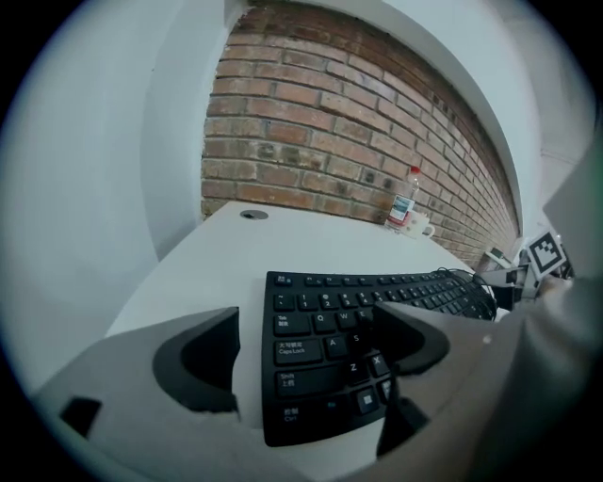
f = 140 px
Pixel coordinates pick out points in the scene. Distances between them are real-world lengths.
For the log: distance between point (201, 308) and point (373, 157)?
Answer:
0.519m
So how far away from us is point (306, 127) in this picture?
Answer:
0.320m
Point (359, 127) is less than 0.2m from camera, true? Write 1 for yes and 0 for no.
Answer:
0
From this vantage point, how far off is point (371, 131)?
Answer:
0.340m
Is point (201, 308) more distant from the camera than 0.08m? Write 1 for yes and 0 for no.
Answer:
1
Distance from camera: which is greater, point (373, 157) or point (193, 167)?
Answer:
Point (373, 157)
